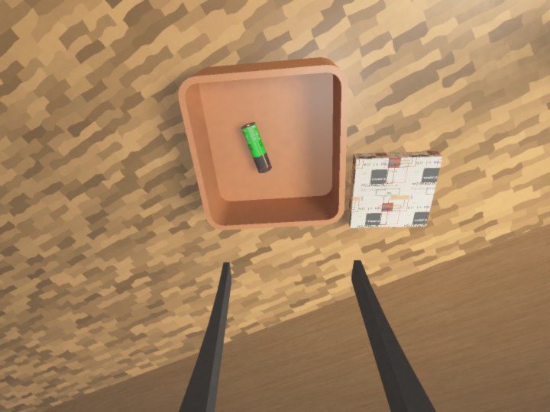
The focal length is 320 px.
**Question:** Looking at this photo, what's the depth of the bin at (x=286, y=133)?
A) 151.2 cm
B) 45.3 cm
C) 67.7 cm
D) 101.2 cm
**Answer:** B

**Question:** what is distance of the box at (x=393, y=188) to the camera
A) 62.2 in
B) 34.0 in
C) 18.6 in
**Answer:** C

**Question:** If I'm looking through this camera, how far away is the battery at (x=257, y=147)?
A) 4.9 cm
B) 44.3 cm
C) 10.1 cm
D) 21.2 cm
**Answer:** B

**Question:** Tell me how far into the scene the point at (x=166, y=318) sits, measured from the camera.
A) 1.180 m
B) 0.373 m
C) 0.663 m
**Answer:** C

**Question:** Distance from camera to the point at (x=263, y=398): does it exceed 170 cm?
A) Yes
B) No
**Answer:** A

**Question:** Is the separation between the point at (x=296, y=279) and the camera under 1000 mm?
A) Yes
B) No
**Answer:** A

